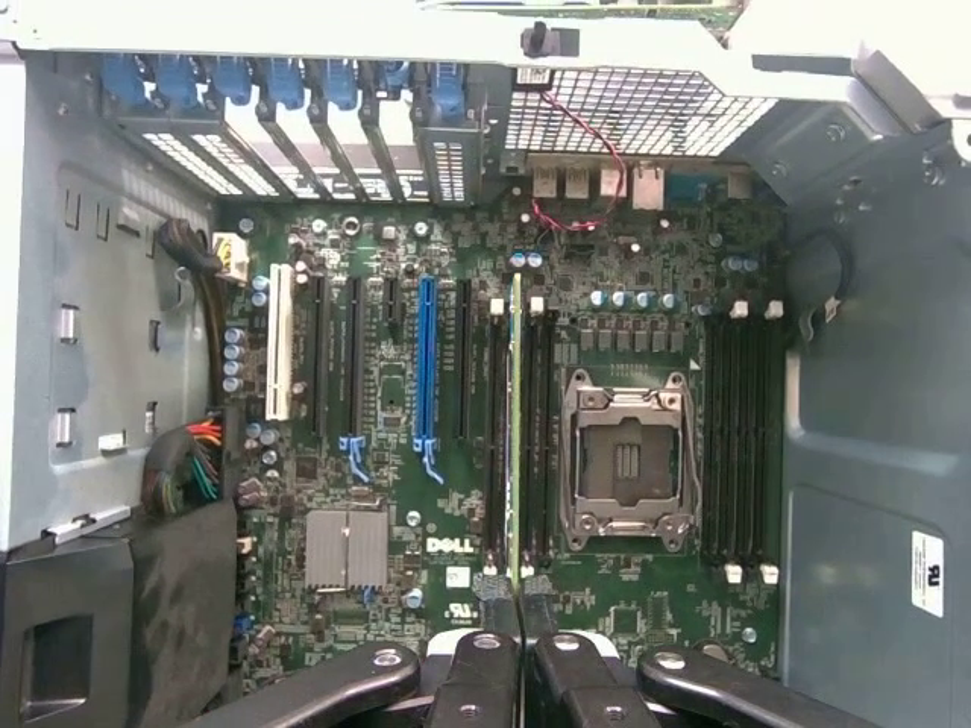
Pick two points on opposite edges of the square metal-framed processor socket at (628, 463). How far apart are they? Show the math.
True size ≈ 8.3 cm
Endpoints: (628, 535), (630, 388)
Size in pixels = √((630 - 628)² + (535 - 388)²) = 147 px
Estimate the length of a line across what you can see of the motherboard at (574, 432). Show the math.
True size ≈ 30.3 cm
Endpoints: (246, 441), (780, 427)
Size in pixels = √((780 - 246)² + (441 - 427)²) = 534 px
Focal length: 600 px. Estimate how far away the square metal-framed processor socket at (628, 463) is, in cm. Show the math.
Depth = focal length · true size / size in pixels = 600 · 8.3 / 147 = 33.9 cm
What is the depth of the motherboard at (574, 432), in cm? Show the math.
Depth = focal length · true size / size in pixels = 600 · 30.3 / 534 = 34.0 cm
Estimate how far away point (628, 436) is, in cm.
34.0
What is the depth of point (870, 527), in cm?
27.1
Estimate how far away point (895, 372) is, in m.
0.258
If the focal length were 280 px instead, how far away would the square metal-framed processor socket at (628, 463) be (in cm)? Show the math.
Depth = focal length · true size / size in pixels = 280 · 8.3 / 147 = 15.8 cm
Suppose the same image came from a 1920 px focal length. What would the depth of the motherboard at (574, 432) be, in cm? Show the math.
Depth = focal length · true size / size in pixels = 1920 · 30.3 / 534 = 108.9 cm
